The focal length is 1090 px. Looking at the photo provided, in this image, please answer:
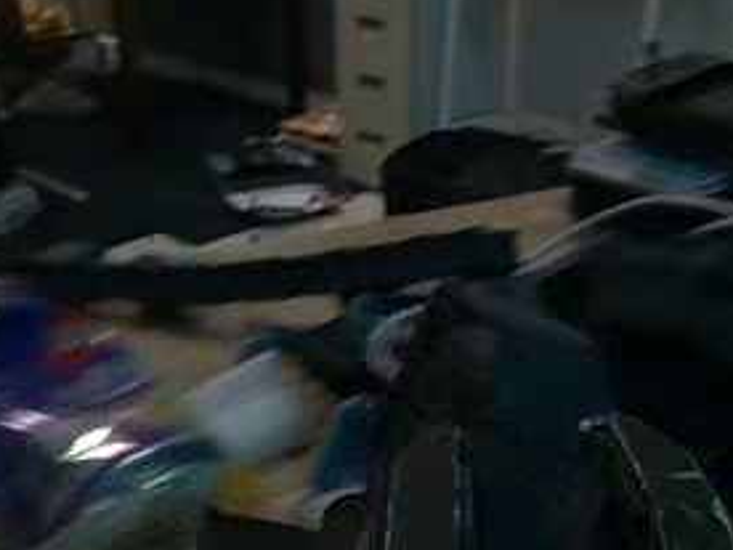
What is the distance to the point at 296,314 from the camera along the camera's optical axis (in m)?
0.508

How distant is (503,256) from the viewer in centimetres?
44.4

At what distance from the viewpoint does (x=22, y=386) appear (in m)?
0.353

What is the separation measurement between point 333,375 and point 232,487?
9.8 cm

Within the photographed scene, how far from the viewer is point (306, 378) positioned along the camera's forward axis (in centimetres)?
42.4

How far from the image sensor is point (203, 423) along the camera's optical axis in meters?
0.348

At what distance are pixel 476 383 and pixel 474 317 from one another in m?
0.013

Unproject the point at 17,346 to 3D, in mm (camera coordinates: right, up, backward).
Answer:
(-116, -24, -368)

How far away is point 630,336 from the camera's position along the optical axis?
0.311 metres

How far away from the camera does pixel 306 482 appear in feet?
1.132

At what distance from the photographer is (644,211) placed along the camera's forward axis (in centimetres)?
57.0

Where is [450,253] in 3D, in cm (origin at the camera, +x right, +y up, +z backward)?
(3.6, 0.9, -45.5)

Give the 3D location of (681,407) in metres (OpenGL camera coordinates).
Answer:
(0.096, -0.041, -0.321)

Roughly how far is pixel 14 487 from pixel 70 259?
224 millimetres

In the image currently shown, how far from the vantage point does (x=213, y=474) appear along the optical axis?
317 mm
